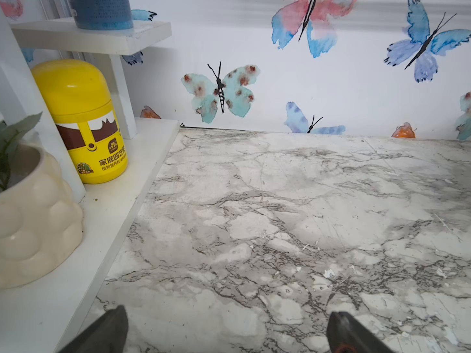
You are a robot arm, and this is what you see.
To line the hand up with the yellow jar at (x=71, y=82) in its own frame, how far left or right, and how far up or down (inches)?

It's 6.1 in to the left and 3.4 in up in the gripper's frame.

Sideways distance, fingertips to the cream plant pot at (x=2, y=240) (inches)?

About 6.1 in to the left.

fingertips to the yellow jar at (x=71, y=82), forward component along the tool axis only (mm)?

About 179 mm.

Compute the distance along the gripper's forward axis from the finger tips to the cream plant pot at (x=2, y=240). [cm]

Around 6.0 cm to go.

